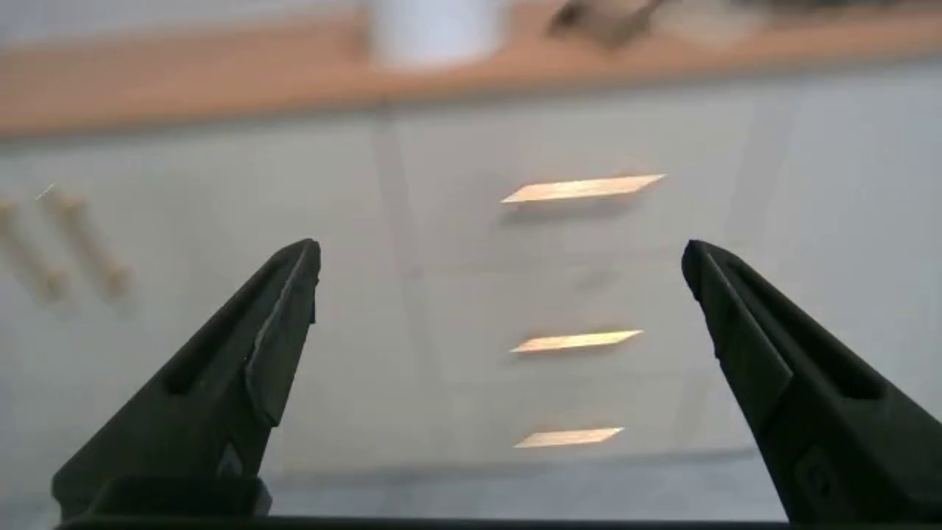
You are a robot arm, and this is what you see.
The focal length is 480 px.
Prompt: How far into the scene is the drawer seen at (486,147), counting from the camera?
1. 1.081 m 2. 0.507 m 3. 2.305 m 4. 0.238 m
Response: 2

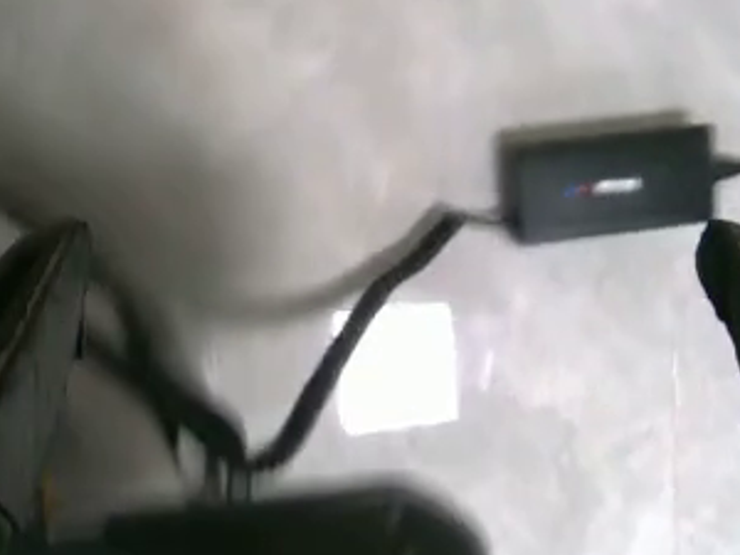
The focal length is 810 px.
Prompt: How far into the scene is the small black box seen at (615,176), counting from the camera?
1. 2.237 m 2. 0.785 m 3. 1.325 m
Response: 2

